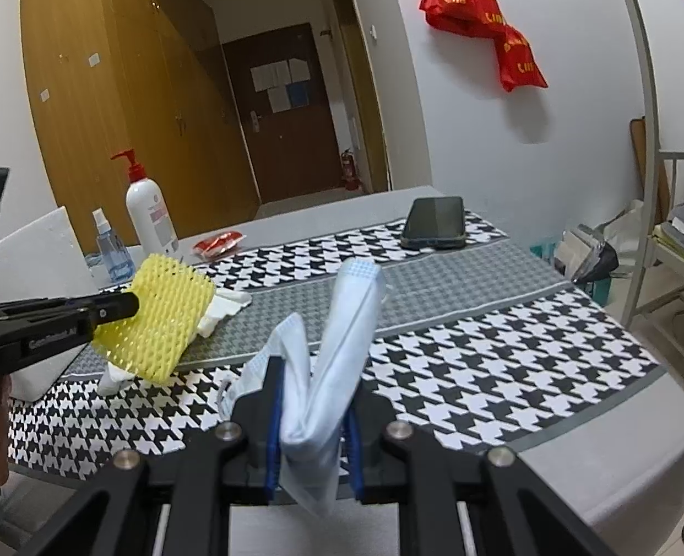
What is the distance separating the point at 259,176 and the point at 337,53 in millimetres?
1723

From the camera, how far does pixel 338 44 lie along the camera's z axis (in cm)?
262.4

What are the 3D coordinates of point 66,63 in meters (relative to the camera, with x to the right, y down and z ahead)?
(-1.322, -1.078, 0.974)

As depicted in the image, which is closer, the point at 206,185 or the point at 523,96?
the point at 523,96

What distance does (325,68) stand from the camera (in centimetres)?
330.8

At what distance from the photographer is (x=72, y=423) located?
202 mm

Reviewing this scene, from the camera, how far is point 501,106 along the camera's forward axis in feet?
3.964

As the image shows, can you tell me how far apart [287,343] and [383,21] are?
1.715m

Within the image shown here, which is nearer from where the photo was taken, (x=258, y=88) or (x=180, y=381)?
(x=180, y=381)

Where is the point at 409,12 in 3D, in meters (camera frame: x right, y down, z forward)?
(0.297, -1.050, 1.017)

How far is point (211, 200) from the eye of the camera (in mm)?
2284

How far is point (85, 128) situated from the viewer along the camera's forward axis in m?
1.163

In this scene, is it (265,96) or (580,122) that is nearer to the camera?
(580,122)

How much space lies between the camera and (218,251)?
469 mm

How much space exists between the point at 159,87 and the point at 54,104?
658 millimetres

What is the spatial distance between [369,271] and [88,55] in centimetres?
181.4

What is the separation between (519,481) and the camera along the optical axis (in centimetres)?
5.4
